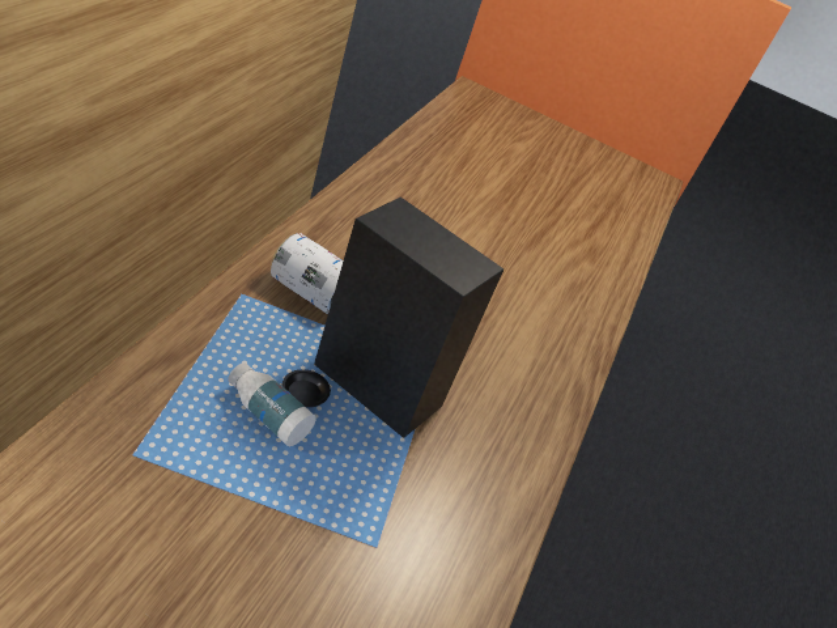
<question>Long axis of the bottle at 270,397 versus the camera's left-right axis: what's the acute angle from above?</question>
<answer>40°</answer>
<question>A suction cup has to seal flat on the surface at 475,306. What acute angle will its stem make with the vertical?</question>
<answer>90°</answer>
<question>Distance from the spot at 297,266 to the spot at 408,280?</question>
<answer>10.3 inches</answer>
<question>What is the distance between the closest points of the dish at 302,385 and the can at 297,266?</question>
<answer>4.2 inches</answer>
